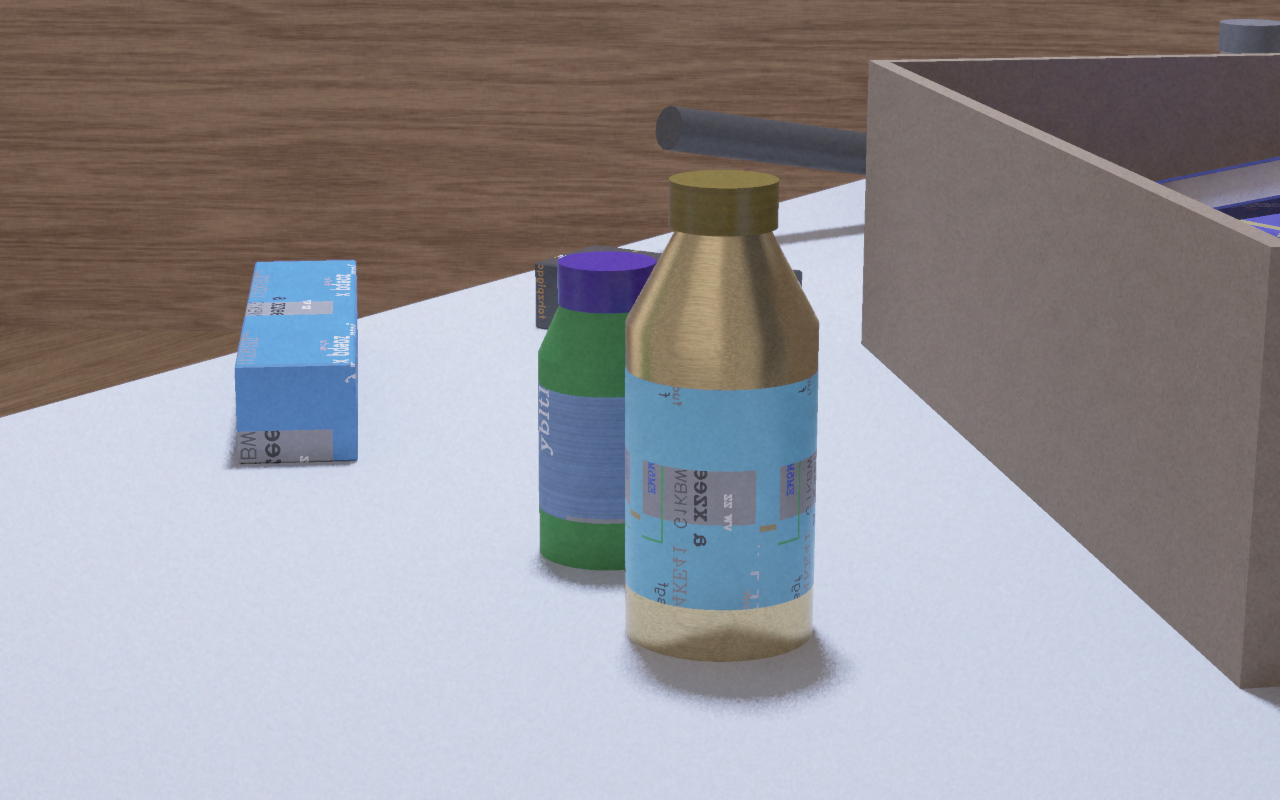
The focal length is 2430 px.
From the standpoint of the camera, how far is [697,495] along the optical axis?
65.5 cm

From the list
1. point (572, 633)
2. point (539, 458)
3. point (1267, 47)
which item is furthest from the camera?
point (1267, 47)

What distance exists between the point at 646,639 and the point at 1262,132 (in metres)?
0.475

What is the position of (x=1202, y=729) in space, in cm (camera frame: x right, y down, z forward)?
(14.4, 8.4, 62.1)

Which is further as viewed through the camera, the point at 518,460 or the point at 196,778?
the point at 518,460

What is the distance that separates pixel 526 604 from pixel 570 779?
5.00 inches

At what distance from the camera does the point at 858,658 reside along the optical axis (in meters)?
0.669

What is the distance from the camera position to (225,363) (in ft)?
3.259

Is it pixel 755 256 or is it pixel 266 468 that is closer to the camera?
pixel 755 256

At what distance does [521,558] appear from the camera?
0.752 meters

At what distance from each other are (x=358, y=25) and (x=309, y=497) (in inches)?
148.40

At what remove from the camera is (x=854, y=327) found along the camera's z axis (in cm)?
106.0

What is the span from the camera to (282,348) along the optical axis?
0.866 metres

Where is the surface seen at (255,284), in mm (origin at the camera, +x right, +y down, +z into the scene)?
(-154, -46, 971)

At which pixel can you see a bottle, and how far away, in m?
[721, 432], 0.650 m

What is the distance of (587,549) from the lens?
29.14 inches

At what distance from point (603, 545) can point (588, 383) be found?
0.051m

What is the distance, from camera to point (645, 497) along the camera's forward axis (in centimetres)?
66.5
